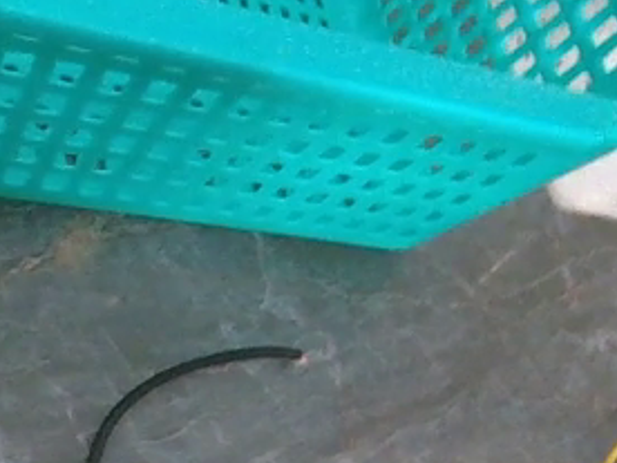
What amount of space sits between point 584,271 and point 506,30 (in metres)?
0.105

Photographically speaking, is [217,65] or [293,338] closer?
[217,65]

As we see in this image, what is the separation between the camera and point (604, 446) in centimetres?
31.0

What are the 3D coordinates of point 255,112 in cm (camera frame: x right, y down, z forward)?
(-1.3, -2.7, 21.2)

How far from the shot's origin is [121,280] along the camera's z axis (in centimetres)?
25.5

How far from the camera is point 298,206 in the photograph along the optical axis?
0.878 ft

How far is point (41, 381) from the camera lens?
0.224 m

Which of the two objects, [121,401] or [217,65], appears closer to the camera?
[217,65]

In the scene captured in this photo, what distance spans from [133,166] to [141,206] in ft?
0.093

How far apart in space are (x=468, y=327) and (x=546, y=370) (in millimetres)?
34

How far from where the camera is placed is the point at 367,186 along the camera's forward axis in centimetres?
26.0

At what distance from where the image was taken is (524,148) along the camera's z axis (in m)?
0.243

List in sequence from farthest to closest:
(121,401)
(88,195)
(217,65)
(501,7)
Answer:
(501,7), (88,195), (121,401), (217,65)

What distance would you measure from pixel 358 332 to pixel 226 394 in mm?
56

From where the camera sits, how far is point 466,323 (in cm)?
31.2

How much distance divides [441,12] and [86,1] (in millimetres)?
207

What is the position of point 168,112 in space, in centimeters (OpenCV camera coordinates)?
(-3.3, -2.7, 20.9)

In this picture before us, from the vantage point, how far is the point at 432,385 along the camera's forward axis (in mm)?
288

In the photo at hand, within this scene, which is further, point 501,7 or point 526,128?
point 501,7

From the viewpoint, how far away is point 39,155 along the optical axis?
22.3cm

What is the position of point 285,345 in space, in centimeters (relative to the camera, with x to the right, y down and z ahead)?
(-0.7, 3.5, 27.0)

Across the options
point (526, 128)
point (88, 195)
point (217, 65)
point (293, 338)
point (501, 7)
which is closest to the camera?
point (217, 65)

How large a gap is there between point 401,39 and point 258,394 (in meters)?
0.168
